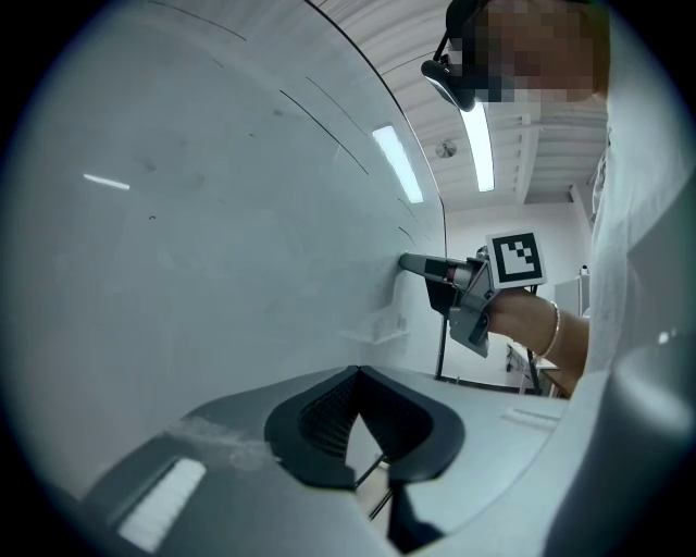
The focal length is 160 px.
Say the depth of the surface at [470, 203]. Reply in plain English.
About 2.02m from the camera.
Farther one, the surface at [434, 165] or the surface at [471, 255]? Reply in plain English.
My answer is the surface at [471, 255].
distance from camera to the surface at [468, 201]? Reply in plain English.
2.01m.
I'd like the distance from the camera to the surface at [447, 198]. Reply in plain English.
About 2.09m from the camera.
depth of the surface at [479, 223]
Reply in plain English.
Roughly 2.00m from the viewpoint.
